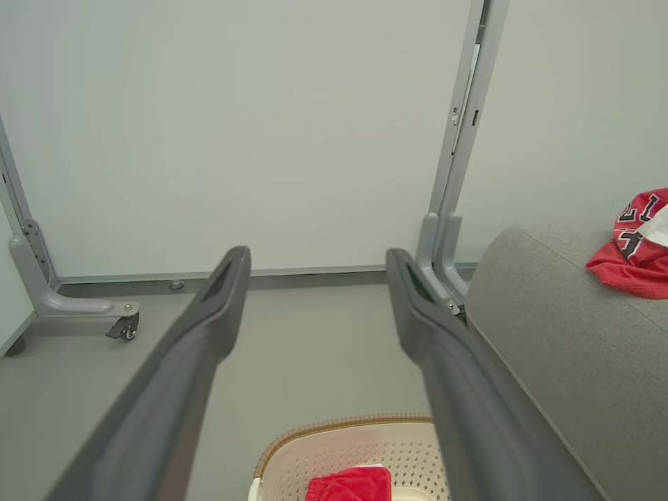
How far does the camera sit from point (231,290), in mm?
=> 83 mm.
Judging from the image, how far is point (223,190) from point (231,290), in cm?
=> 73.6 cm.
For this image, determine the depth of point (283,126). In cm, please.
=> 72.8 cm.
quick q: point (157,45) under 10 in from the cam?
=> Nope.
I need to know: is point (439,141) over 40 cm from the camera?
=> Yep.
